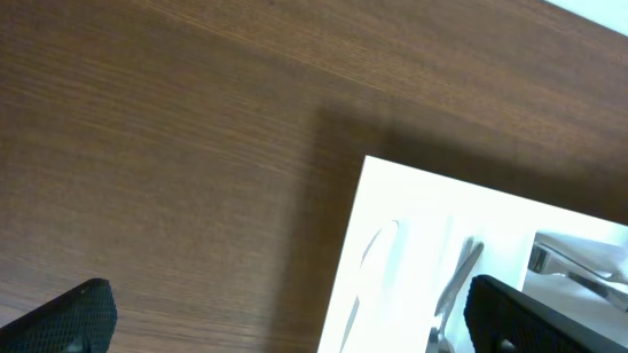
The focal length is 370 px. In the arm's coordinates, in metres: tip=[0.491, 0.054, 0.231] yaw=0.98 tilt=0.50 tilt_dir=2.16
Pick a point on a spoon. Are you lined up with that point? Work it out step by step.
Spoon: pixel (438, 352)
Spot straight below the gripper: (238, 203)
Gap right in the image ≈ 0.200 m
Gap up in the image ≈ -0.151 m
Image right, in the arm's axes = (cos(yaw), sin(yaw)) = (cos(0.98), sin(0.98)) = (0.557, 0.830)
Image up, in the arm's axes = (-sin(yaw), cos(yaw)) = (-0.830, 0.557)
Move = gap right × image right + gap up × image up = 0.200 × (0.557, 0.830) + (-0.151) × (-0.830, 0.557) = (0.237, 0.082) m
Goal = tip + move = (0.491, 0.054) + (0.237, 0.082) = (0.728, 0.136) m
Length of the move = √(0.237² + 0.082²) = 0.251 m
Lined up (within 0.02 m)? 0.251 ≥ 0.02, so no
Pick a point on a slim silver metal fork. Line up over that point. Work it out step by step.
Slim silver metal fork: pixel (550, 263)
Spot straight below the gripper: (238, 203)
Gap right in the image ≈ 0.331 m
Gap up in the image ≈ -0.066 m
Image right, in the arm's axes = (cos(yaw), sin(yaw)) = (cos(0.98), sin(0.98)) = (0.557, 0.830)
Image up, in the arm's axes = (-sin(yaw), cos(yaw)) = (-0.830, 0.557)
Move = gap right × image right + gap up × image up = 0.331 × (0.557, 0.830) + (-0.066) × (-0.830, 0.557) = (0.239, 0.238) m
Goal = tip + move = (0.491, 0.054) + (0.239, 0.238) = (0.730, 0.292) m
Length of the move = √(0.239² + 0.238²) = 0.337 m
Lined up already (within 0.02 m)? 0.337 ≥ 0.02, so no
